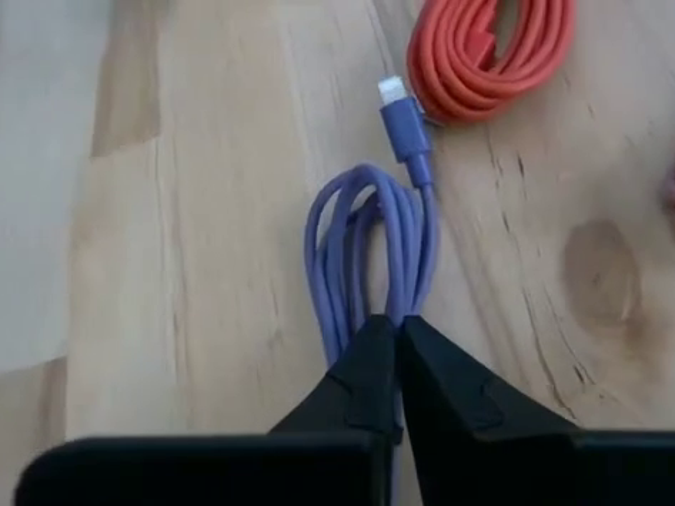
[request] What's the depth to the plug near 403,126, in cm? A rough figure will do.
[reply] 11 centimeters
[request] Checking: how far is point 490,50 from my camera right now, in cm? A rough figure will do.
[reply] 12 centimeters
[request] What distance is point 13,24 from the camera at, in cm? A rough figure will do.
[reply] 18 centimeters
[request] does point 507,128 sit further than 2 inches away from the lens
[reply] yep
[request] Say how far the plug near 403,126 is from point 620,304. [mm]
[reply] 63 millimeters
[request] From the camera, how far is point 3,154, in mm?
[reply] 160 millimeters
